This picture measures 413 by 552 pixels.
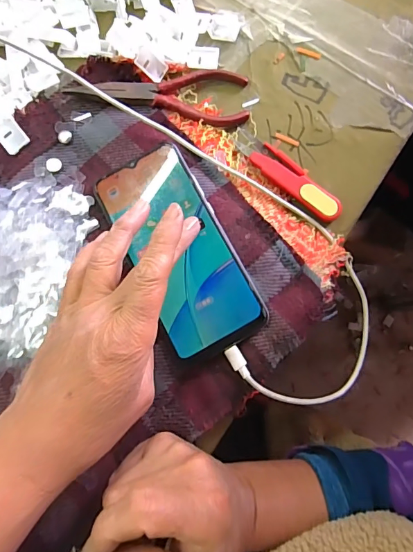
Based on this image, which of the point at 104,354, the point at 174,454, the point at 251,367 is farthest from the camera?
the point at 251,367

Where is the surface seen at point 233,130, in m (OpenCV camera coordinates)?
(0.023, -0.126, 0.334)

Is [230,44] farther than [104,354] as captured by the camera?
Yes

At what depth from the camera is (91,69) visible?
342mm

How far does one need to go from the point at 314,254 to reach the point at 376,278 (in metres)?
0.812

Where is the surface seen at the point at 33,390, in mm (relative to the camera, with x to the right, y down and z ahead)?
(-94, 61, 244)

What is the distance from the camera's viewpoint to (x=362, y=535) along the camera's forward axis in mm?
260

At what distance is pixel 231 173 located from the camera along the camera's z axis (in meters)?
0.320

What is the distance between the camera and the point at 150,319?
23.6 cm

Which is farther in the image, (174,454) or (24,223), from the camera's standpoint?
(24,223)

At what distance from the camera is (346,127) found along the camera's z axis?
325 mm

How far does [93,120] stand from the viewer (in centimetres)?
33.3

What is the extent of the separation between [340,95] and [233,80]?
0.096 m

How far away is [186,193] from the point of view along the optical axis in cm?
31.0

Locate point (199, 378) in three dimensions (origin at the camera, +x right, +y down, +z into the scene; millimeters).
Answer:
(-4, 70, 306)

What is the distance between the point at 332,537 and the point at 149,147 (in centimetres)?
29.6

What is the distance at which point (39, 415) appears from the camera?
0.234 m

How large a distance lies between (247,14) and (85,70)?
0.158 meters

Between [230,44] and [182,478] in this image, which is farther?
[230,44]

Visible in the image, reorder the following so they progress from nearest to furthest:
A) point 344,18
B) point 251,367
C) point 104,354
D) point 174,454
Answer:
point 104,354, point 174,454, point 251,367, point 344,18

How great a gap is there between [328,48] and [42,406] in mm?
349

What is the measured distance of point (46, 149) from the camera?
1.100 feet

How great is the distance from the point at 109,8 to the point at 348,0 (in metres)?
0.229
